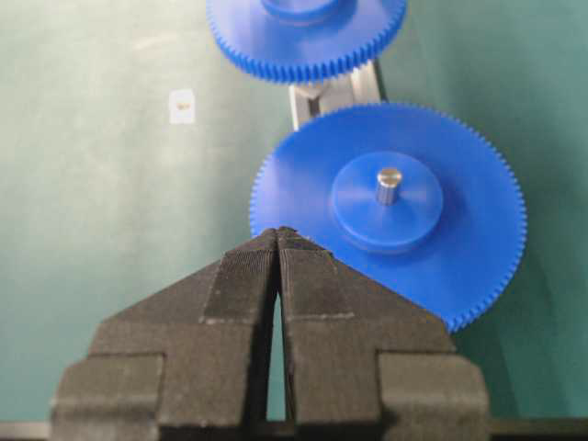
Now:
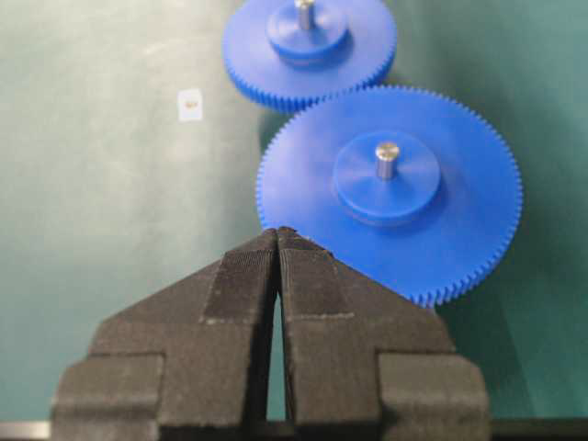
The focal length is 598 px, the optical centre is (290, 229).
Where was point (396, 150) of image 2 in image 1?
[398, 176]
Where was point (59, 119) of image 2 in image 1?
[43, 116]
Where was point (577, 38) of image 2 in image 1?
[584, 54]
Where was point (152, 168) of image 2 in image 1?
[141, 173]
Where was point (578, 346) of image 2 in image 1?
[574, 382]
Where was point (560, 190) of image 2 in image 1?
[562, 216]
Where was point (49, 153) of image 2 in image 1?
[32, 152]
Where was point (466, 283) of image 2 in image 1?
[466, 318]
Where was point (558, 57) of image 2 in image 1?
[564, 73]
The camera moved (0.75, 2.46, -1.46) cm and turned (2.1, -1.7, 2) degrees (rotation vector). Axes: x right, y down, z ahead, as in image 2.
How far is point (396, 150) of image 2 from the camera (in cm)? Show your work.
Match in image 1: (398, 176)
Lens distortion: small
Without the rotation = (398, 176) rotated by (-2.1, 1.7, -2) degrees = (415, 194)
Disparity in y = 194 - 150 = 44 px
Pixels from centre = 194 - 229 = -35 px
Depth = (focal length · move down - pixels from centre · move ahead) / disparity = (598 · 2.46 - (-35) · (-1.46)) / 44 = (1471.08 - 51.1) / 44 = 1419.98 / 44 = 32.3 cm
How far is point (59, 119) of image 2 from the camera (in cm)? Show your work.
Match in image 1: (43, 116)
Lens distortion: small
Without the rotation = (43, 116) rotated by (-2.1, 1.7, -2) degrees = (62, 148)
Disparity in y = 148 - 119 = 29 px
Pixels from centre = 148 - 229 = -81 px
Depth = (focal length · move down - pixels from centre · move ahead) / disparity = (598 · 2.46 - (-81) · (-1.46)) / 29 = (1471.08 - 118.26) / 29 = 1352.82 / 29 = 46.6 cm
